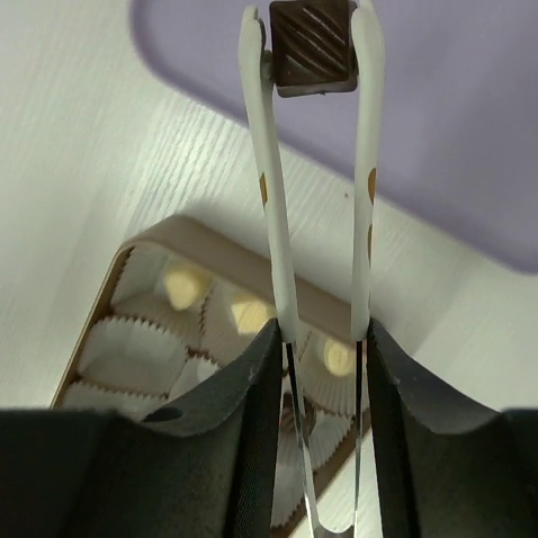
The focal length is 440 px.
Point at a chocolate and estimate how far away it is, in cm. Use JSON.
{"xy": [313, 51], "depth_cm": 12.3}
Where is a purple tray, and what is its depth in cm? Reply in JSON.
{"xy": [530, 105], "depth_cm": 26.3}
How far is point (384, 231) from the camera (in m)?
0.29
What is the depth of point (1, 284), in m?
0.31
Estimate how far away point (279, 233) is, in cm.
13.0
